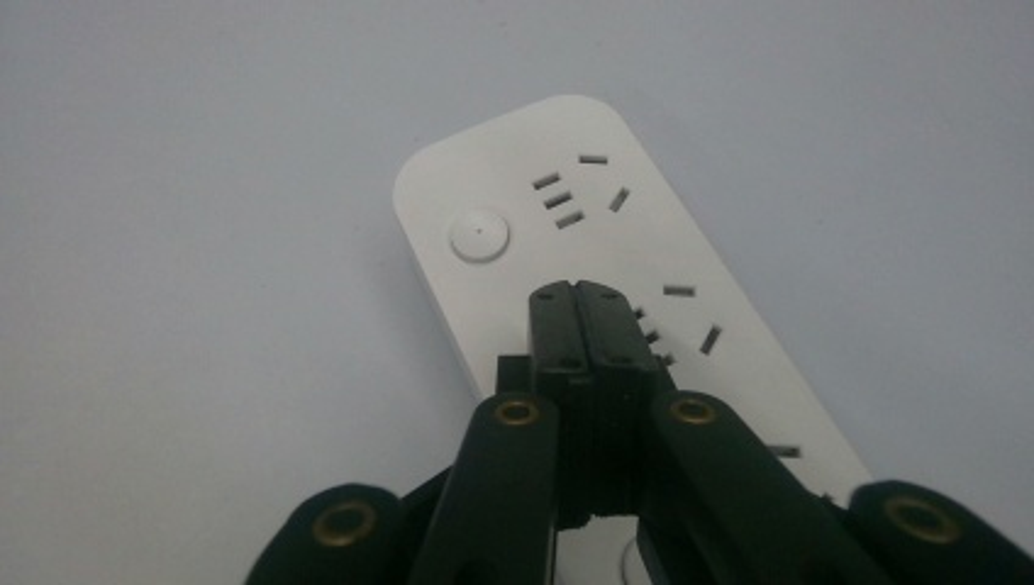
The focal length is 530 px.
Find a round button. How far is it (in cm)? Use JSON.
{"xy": [481, 237], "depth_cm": 13.0}
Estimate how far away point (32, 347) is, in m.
0.151
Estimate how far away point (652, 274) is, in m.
0.127
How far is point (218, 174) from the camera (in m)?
0.173
